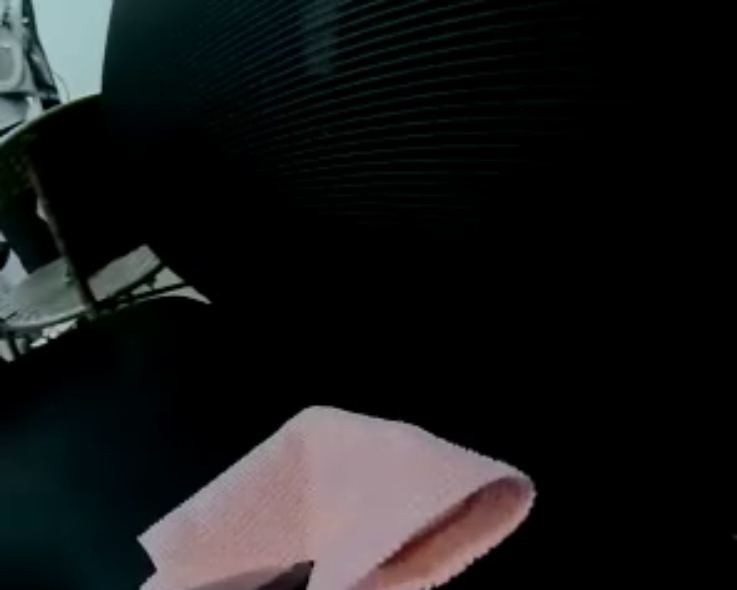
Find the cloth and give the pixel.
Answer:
(354, 496)

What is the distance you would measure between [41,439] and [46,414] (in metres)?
0.022

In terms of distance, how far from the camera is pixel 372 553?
0.081 m

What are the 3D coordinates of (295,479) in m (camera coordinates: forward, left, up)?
(0.121, 0.026, -0.065)

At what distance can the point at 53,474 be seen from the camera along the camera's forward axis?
15.3 centimetres

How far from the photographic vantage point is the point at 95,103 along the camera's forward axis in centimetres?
46.4

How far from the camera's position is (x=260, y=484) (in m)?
0.120

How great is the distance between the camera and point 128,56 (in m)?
0.204

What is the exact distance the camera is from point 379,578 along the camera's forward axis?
0.252 feet

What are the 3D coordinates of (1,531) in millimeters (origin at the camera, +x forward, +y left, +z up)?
(118, 194, -116)

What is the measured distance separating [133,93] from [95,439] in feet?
0.734

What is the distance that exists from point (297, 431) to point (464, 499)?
0.228 ft

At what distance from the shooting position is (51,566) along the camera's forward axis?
112 millimetres

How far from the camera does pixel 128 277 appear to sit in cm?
64.0
